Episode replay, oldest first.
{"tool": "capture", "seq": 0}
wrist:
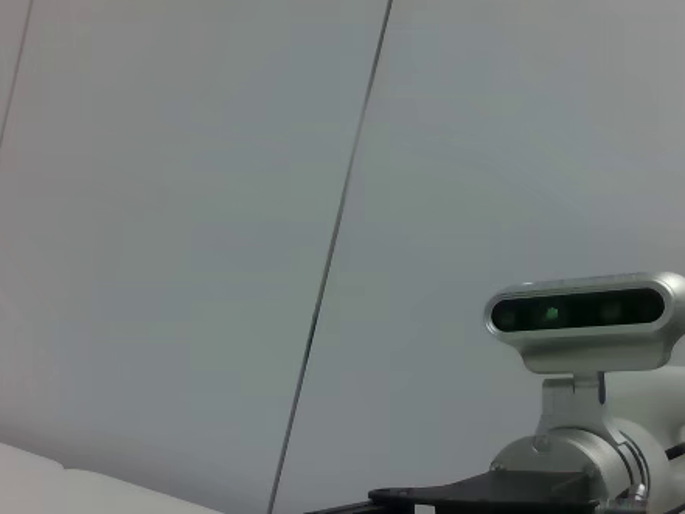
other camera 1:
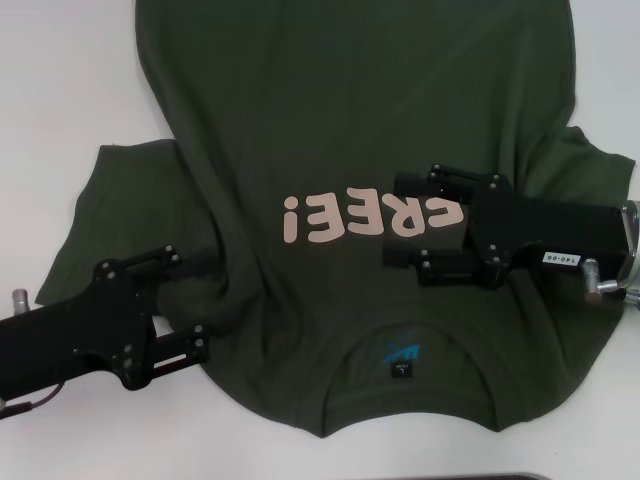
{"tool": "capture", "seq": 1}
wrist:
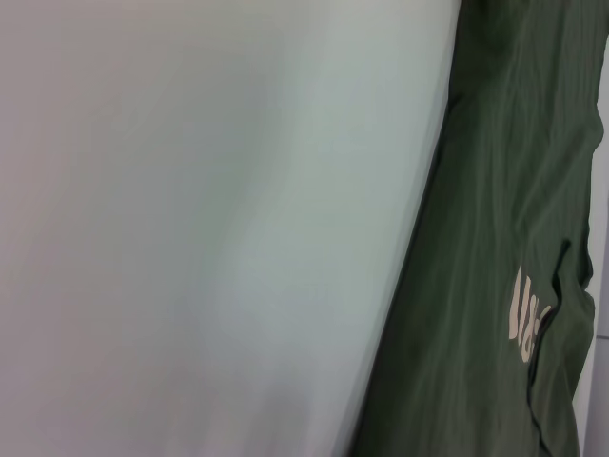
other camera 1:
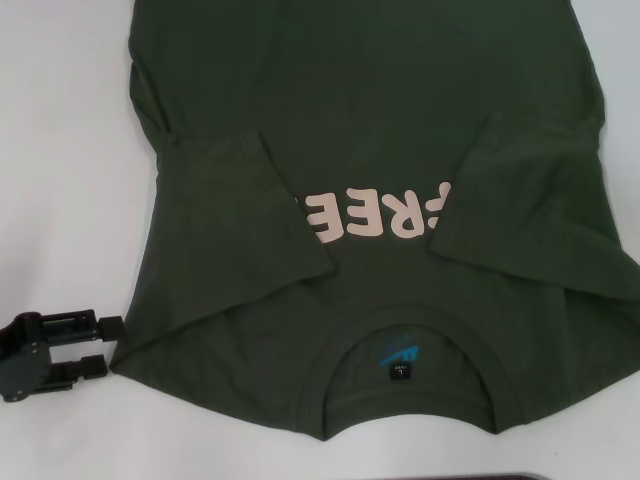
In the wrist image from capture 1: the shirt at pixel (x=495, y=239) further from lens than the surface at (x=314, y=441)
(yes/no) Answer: Yes.
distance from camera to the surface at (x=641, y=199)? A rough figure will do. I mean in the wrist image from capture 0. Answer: 84 cm from the camera.
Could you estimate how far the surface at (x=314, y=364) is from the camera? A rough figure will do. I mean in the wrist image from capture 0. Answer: Its depth is about 89 cm.
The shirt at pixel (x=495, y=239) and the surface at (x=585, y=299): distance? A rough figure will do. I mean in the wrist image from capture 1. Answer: 34 cm
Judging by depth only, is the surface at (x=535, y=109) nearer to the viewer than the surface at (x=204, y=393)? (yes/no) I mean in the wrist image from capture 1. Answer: No.
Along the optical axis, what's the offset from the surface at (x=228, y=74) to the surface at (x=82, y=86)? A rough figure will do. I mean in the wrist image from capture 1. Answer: Approximately -3 cm.
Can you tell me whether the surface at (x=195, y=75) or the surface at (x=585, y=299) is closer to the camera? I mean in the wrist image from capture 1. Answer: The surface at (x=195, y=75), I think.
